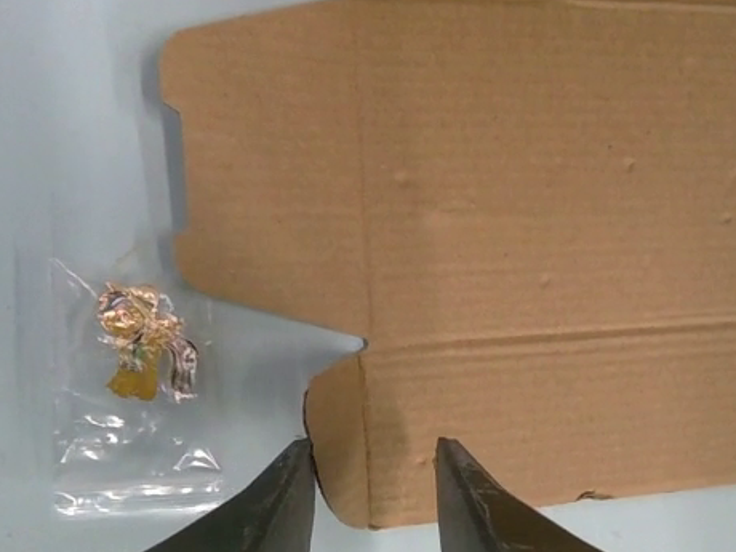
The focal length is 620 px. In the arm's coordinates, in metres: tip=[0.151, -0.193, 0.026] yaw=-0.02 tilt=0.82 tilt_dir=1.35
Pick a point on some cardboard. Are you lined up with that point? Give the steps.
Cardboard: at (589, 199)
Going straight down, the gripper lands at: (359, 434)
Gap right in the image ≈ 0.064 m
Gap up in the image ≈ 0.062 m
Image right, in the arm's axes = (cos(yaw), sin(yaw)) = (cos(-0.02), sin(-0.02)) = (1.000, -0.020)
Image up, in the arm's axes = (-sin(yaw), cos(yaw)) = (0.020, 1.000)
Move = gap right × image right + gap up × image up = 0.064 × (1.000, -0.020) + 0.062 × (0.020, 1.000) = (0.065, 0.061) m
New position = tip + move = (0.151, -0.193) + (0.065, 0.061) = (0.216, -0.132) m
Length of the move = √(0.065² + 0.061²) = 0.089 m
Lined up (within 0.02 m)? 0.089 ≥ 0.02, so no
